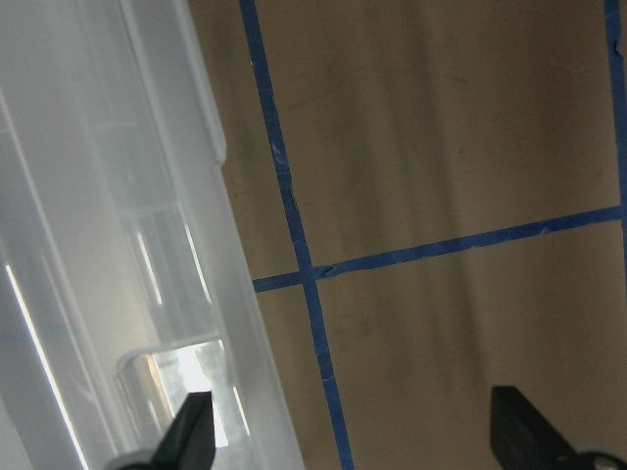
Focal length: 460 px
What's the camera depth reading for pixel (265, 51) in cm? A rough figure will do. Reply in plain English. 30 cm or so.
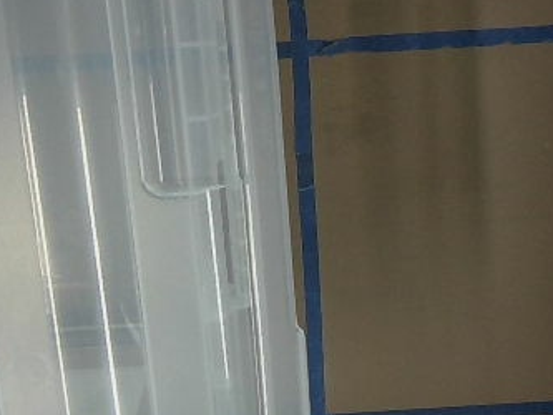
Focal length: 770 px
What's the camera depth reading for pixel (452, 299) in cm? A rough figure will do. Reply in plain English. 49 cm or so.
